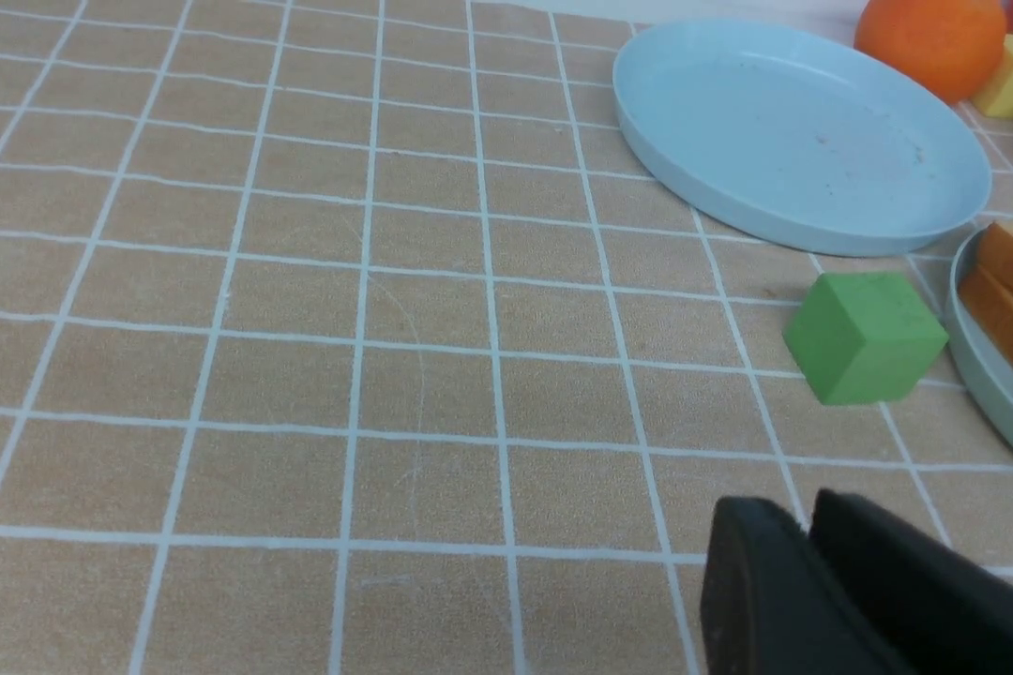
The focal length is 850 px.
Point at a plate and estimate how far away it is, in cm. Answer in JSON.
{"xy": [788, 134], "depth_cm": 43.5}
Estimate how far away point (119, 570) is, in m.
0.226
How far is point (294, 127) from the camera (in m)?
0.378
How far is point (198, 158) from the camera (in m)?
0.352
